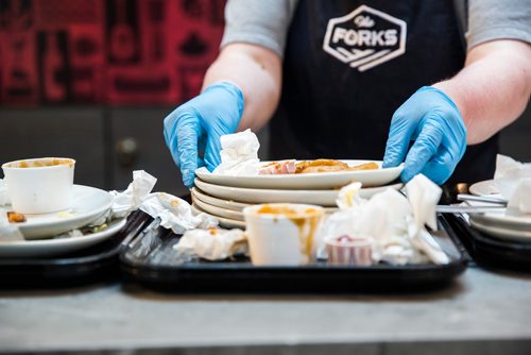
Q1. How far back from the lens is the crumpled paper napkin at x=390, y=222 in cm?
A1. The camera is 121.1 cm from the crumpled paper napkin at x=390, y=222.

Q2. From where this photo was taken, how far away is the dirty plate at x=306, y=178 in cm?
A2. That's 126.9 cm.

Q3. Can you measure the dirty plate at x=306, y=178 to the white plate at x=280, y=193 in cm?
A3. The distance is about 3.8 cm.

Q4. Tell me if the black plastic tray at x=244, y=275 is nearer to the camera than 200 cm. Reply YES or NO.
A4. YES

Q5. Say the depth of the white plate at x=280, y=193. Give it in cm.
A5. 127.3 cm from the camera.

Q6. depth of point x=167, y=298
Give it in cm.
A6. That's 114.7 cm.

